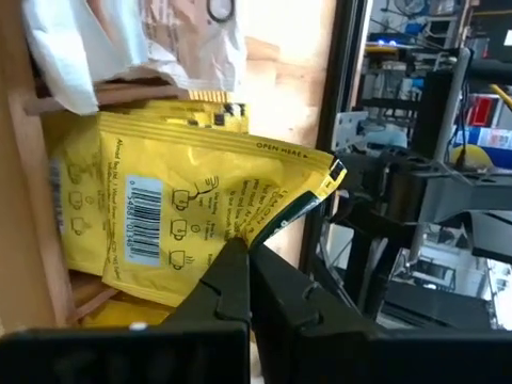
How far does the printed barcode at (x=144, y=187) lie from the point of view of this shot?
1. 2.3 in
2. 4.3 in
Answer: 2. 4.3 in
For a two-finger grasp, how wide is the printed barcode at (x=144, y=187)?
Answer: 0.5 in
